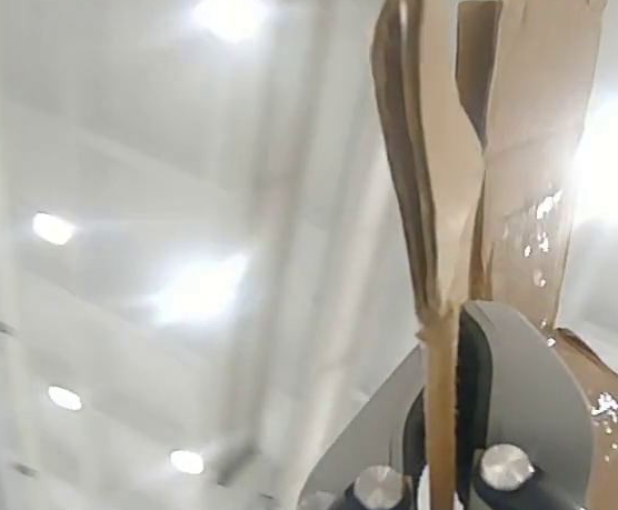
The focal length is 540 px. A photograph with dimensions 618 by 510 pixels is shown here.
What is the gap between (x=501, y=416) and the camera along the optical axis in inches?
3.45

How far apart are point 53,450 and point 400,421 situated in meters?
6.580

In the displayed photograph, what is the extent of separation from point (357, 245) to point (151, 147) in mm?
1725

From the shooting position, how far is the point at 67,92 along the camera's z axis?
4593 mm

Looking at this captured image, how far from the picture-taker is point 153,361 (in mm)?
5134

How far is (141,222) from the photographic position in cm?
474.8

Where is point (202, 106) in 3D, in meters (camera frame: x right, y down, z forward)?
(-0.712, -1.066, 4.296)

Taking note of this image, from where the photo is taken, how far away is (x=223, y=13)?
4.021 m

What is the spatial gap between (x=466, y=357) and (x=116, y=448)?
609.0cm

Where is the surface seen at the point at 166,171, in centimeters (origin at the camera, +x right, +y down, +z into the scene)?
(-103.9, -62.8, 454.5)

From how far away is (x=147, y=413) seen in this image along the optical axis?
5.334 meters

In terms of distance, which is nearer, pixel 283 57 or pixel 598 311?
pixel 598 311

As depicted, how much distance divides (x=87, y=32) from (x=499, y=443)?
4.849 metres

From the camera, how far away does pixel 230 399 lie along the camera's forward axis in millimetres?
5251

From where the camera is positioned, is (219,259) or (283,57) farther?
(219,259)

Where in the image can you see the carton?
(526,113)

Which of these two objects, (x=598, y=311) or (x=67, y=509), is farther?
(x=67, y=509)

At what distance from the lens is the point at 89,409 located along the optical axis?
5.506m
